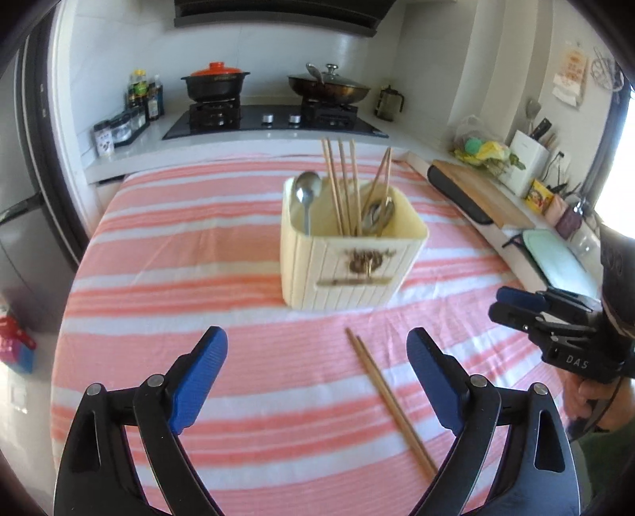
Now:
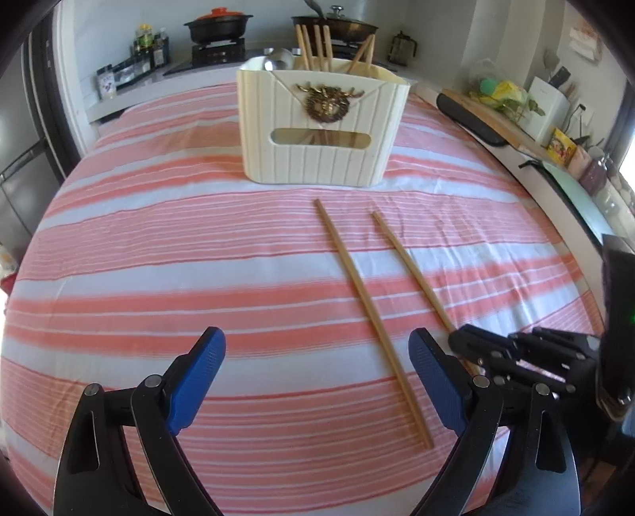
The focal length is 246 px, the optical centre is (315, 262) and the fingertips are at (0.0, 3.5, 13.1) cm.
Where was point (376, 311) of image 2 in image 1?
[398, 411]
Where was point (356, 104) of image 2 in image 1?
[387, 259]
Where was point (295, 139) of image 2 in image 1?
[334, 284]
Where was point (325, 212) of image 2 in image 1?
[357, 340]
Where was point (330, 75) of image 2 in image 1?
[371, 240]
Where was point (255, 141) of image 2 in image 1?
[301, 286]
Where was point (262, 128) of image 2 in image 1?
[310, 279]
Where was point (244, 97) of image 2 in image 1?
[296, 256]
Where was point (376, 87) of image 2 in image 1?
[405, 245]
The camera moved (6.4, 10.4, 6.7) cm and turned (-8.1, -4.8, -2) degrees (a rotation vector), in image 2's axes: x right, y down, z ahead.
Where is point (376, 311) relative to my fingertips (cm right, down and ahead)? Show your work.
Same point in image 1: (398, 411)
Lens distortion: too large to triangulate
Depth ≈ 17.6 cm
Right of the camera ≈ 4.6 cm
Down from the camera ≈ 3.6 cm
Offset = (right, down, depth) - fingertips = (4.6, 3.6, 17.6) - (0.0, 3.5, 13.1) = (4.6, 0.1, 4.5) cm
Between the fingers? no
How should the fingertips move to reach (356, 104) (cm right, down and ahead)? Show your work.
Same point in image 1: (387, 259)
Lens distortion: too large to triangulate
Depth ≈ 18.2 cm
Right of the camera ≈ 3.6 cm
Down from the camera ≈ -13.9 cm
Offset = (right, down, depth) - fingertips = (3.6, -13.9, 18.2) - (0.0, 3.5, 13.1) = (3.6, -17.4, 5.1) cm
Between the fingers? no
